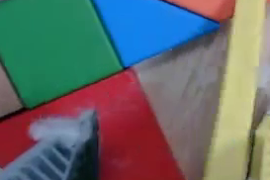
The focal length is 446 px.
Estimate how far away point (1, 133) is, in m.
0.157
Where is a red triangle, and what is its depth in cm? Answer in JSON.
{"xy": [125, 154], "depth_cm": 15.9}
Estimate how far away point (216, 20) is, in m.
0.144
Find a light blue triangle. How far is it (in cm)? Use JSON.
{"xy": [140, 21], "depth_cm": 14.5}
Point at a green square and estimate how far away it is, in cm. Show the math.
Pixel: (50, 36)
Edge pixels: (2, 63), (98, 17)
Apparent size = √((98 − 2)² + (63 − 17)²) = 106 px
Real size ≈ 3.7 cm
Distance from the camera = focal length × real size ÷ apparent size = 446 × 3.7 ÷ 106 = 15.6 cm
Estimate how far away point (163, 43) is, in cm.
14.6
